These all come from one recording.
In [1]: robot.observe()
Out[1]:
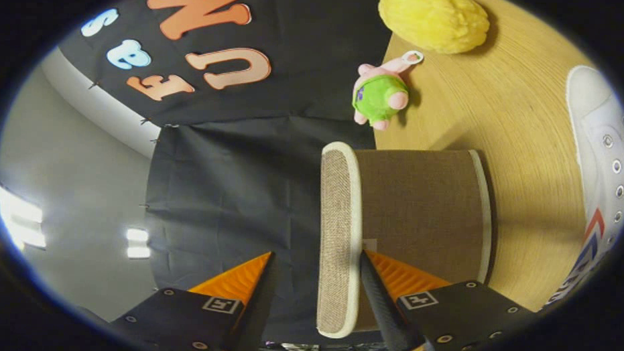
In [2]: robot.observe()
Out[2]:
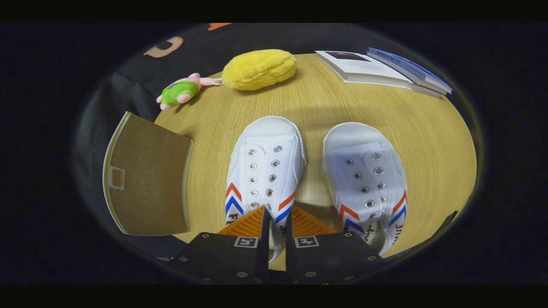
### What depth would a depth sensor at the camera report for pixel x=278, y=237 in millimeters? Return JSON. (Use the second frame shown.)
{"answer_mm": 119}

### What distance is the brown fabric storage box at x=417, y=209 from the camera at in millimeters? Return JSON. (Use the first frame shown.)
{"answer_mm": 168}

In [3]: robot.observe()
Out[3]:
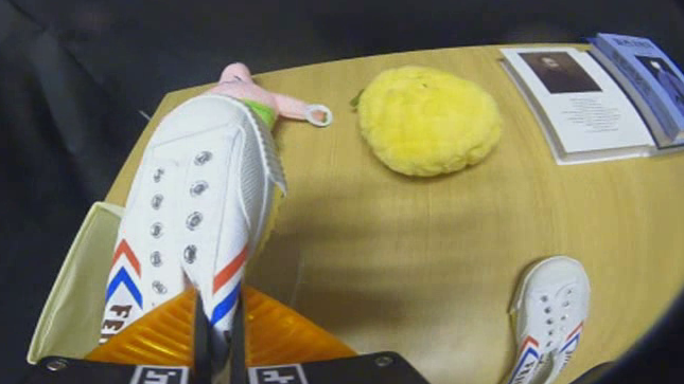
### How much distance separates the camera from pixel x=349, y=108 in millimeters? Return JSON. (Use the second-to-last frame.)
{"answer_mm": 184}

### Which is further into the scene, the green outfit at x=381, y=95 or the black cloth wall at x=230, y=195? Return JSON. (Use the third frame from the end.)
{"answer": "black cloth wall"}

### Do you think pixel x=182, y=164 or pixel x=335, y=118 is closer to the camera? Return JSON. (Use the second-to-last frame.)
{"answer": "pixel x=335, y=118"}

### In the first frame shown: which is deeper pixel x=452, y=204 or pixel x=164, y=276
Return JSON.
{"answer": "pixel x=164, y=276"}

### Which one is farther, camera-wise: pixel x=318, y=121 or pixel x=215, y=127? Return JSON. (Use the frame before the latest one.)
{"answer": "pixel x=215, y=127"}

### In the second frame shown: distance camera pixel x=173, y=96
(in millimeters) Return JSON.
{"answer_mm": 269}

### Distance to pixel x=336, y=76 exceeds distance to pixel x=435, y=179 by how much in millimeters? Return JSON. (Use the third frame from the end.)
{"answer_mm": 495}

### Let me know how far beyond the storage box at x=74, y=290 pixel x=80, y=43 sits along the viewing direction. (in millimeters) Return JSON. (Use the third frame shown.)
{"answer_mm": 315}

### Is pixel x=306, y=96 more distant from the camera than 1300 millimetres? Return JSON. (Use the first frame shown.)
{"answer": false}

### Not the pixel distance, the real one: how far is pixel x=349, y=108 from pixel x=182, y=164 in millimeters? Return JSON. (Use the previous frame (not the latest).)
{"answer_mm": 309}

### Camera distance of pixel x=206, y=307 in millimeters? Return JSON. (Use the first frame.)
{"answer_mm": 64}

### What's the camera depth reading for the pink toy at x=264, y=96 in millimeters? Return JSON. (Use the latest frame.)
{"answer_mm": 441}

